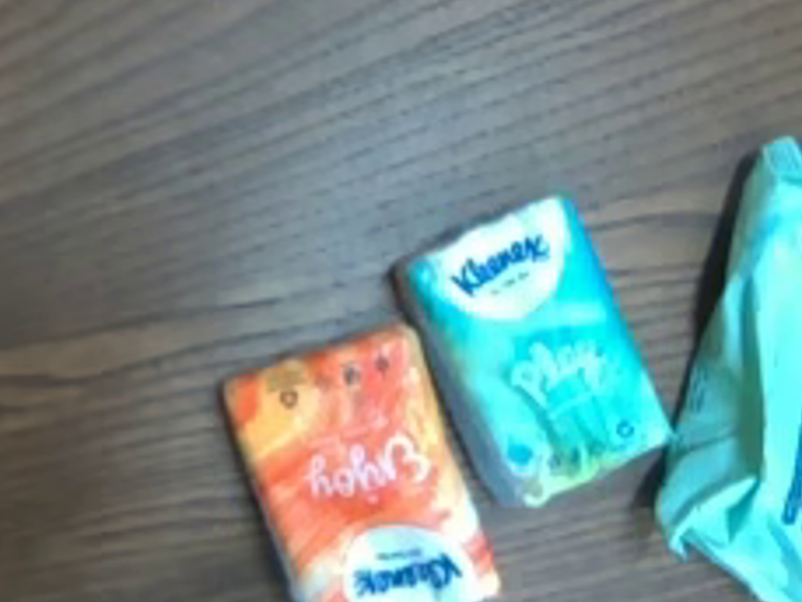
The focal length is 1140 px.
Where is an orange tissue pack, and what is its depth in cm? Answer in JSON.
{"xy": [337, 418], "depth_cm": 29.3}
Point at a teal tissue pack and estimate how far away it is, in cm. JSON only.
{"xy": [509, 295], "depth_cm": 30.3}
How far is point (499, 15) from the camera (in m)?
0.346
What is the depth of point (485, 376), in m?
0.299
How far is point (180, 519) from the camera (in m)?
0.315
